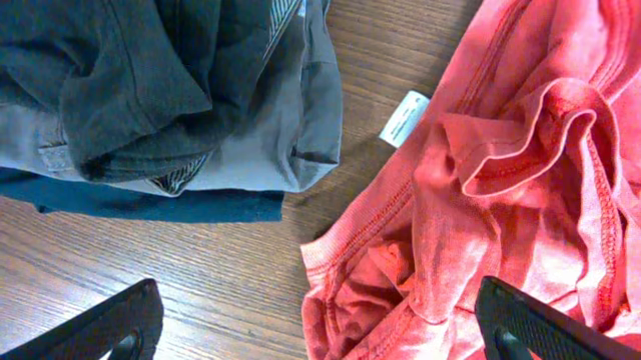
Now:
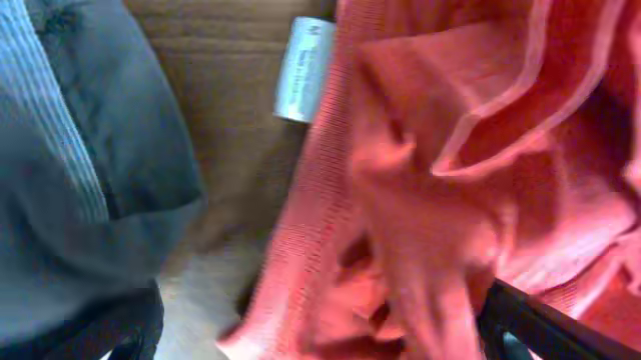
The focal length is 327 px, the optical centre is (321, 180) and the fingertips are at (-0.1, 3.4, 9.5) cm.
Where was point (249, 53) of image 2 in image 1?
[383, 103]
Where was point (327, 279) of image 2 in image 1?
[373, 237]
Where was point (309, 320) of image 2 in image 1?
[353, 258]
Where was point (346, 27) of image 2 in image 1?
[434, 103]
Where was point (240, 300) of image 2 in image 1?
[318, 232]
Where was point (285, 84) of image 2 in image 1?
[391, 123]
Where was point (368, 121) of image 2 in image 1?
[433, 152]
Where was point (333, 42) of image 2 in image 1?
[425, 108]
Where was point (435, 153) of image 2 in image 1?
[466, 178]
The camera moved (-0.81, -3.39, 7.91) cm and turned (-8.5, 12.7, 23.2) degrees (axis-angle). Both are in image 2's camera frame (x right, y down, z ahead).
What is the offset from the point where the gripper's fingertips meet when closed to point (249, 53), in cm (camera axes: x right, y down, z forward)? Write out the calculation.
Same point in image 1: (383, 103)
Lens distortion: small
Corrected for the turn = (383, 103) rotated by (8.5, -12.7, -23.2) degrees = (266, 47)
Disparity in x = 266 − 249 = 17 px
Pixels from centre = 266 − 321 = -55 px
Depth = (focal length × move right − pixels from centre × move ahead) ÷ disparity = (327 × (-0.81) − (-55) × 7.91) ÷ 17 = (-264.87 − (-435.05)) ÷ 17 = 170.18 ÷ 17 = 10.0 cm
Right of the camera = (x − centre x) × depth ÷ focal length = (249 − 321) × 10.0 ÷ 327 = -2.2 cm
Down from the camera = (y − centre y) × depth ÷ focal length = (53 − 180) × 10.0 ÷ 327 = -3.9 cm
Offset = (right, down, depth) − fingertips = (-2.2, -3.9, 10.0) − (-0.1, 3.4, 9.5) = (-2.1, -7.3, 0.5) cm
Is that point where the fingertips would close? no
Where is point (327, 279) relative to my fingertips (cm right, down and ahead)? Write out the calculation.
Same point in image 1: (373, 237)
Lens distortion: small
Corrected for the turn = (373, 237) rotated by (8.5, -12.7, -23.2) degrees = (310, 179)
Disparity in y = 179 − 279 = -100 px
Pixels from centre = 179 − 180 = -1 px
Depth = (focal length × move down − pixels from centre × move ahead) ÷ disparity = (327 × (-3.39) − (-1) × 7.91) ÷ (-100) = (-1108.53 − (-7.91)) ÷ (-100) = -1100.62 ÷ (-100) = 11.0 cm
Right of the camera = (x − centre x) × depth ÷ focal length = (327 − 321) × 11.0 ÷ 327 = 0.2 cm
Down from the camera = (y − centre y) × depth ÷ focal length = (279 − 180) × 11.0 ÷ 327 = 3.3 cm
Offset = (right, down, depth) − fingertips = (0.2, 3.3, 11.0) − (-0.1, 3.4, 9.5) = (0.3, -0.1, 1.5) cm
Is that point where the fingertips would close? maybe
